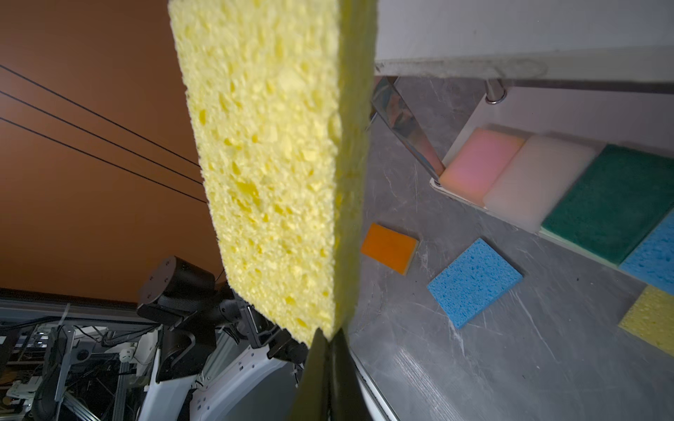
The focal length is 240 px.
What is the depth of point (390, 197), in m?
0.561
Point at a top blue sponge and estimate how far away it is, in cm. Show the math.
Location: (478, 276)
Endpoints: (441, 307), (502, 257)
Size in pixels = sqrt((502 - 441)^2 + (307 - 257)^2) = 79 px
Actual size ≈ 11.9 cm
Depth = focal length * actual size / size in pixels = 240 * 11.9 / 79 = 36.2 cm
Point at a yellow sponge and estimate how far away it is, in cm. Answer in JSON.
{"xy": [277, 60], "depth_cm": 5.5}
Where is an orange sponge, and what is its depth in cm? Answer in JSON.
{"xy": [389, 247], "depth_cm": 49.2}
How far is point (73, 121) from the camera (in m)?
0.422
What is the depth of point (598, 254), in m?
0.253
